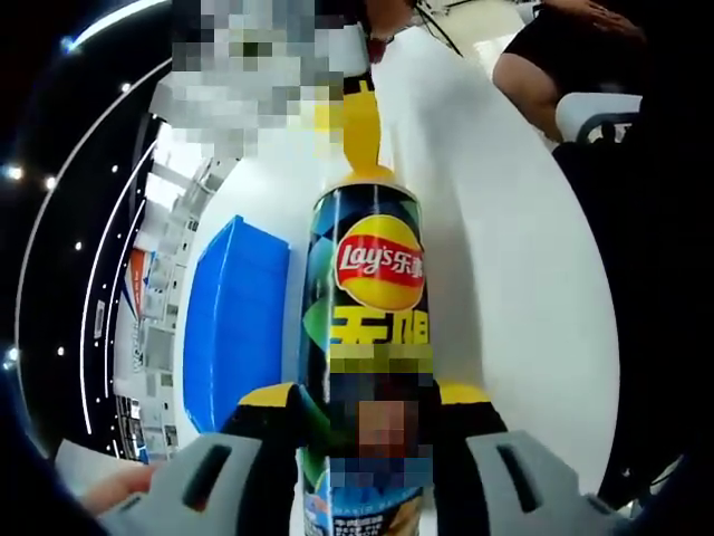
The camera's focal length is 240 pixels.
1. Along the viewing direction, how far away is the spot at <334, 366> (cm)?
8.5
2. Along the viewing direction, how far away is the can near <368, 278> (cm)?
9.6
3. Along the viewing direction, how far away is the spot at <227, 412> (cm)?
14.1
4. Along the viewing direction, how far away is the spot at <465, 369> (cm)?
11.4
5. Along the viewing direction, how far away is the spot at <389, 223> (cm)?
10.5
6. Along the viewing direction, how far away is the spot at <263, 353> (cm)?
19.3
